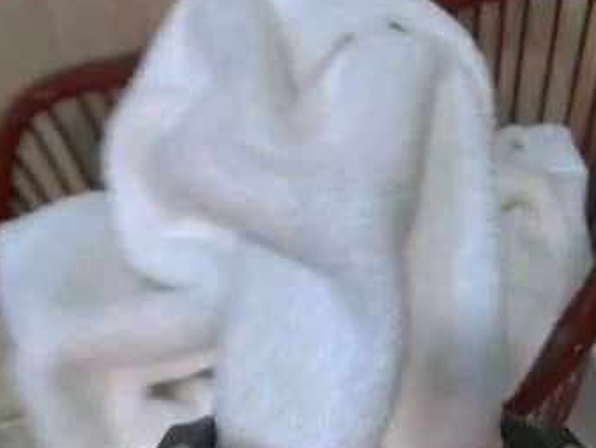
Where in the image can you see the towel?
(313, 177)

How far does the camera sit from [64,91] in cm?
38.8

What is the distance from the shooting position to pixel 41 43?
0.391 metres

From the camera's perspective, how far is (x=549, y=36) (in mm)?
378

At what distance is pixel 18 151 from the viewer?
1.306ft

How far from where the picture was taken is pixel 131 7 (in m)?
0.381

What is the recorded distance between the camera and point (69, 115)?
1.316 ft

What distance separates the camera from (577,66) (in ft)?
1.263

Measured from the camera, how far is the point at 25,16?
37.9cm
